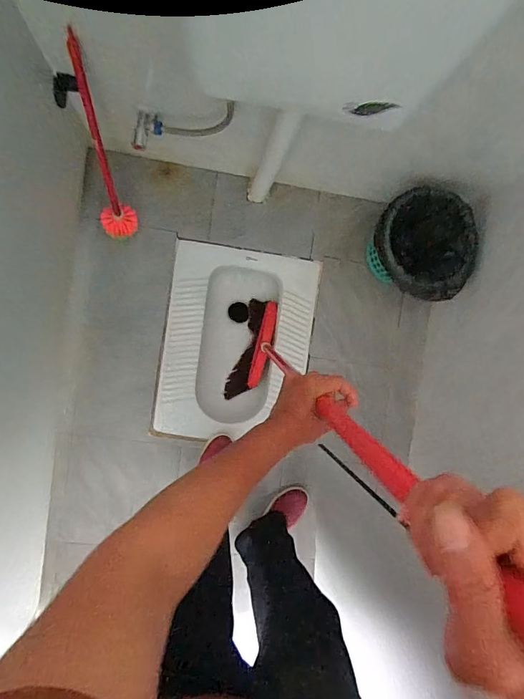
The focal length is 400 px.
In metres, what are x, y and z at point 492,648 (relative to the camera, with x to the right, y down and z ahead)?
(0.089, 0.115, 0.155)

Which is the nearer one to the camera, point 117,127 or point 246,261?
point 117,127

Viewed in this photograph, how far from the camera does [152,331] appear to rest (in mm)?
1202

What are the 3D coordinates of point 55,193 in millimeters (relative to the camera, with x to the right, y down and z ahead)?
(-506, -383, 986)

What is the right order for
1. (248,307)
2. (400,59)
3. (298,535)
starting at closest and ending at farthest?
(400,59)
(298,535)
(248,307)

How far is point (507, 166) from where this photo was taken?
92.9 centimetres

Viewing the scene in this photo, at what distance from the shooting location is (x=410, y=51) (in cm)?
93.1

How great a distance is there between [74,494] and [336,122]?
1.255 m

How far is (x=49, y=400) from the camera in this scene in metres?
1.095

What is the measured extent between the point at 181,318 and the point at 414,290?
0.688m

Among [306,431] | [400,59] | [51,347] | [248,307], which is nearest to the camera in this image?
[306,431]

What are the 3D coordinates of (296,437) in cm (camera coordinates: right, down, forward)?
(4.0, 10.4, 47.5)

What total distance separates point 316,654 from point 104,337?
91.1 cm

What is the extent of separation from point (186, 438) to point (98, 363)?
34.0cm

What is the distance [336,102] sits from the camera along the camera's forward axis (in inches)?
41.22

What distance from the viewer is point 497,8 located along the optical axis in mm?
806

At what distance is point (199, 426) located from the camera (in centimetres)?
123.6

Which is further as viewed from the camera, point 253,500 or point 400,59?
point 253,500

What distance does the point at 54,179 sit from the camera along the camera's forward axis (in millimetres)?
971

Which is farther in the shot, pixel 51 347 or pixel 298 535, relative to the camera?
pixel 298 535

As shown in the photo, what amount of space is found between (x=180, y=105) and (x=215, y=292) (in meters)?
0.571

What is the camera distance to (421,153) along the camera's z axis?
3.450ft

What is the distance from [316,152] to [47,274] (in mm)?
795
